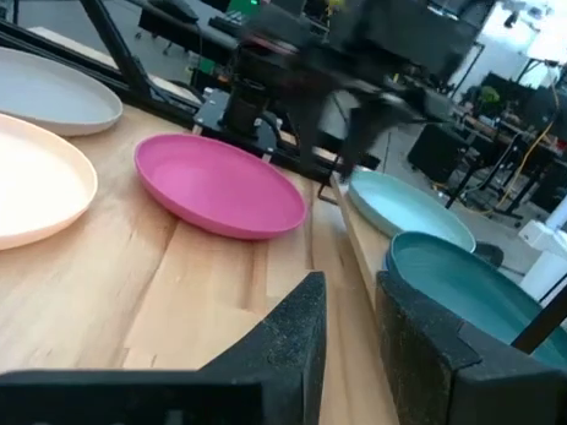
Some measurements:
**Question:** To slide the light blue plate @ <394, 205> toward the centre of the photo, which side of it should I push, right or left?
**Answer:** right

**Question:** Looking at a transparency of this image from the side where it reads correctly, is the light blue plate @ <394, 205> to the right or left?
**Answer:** right

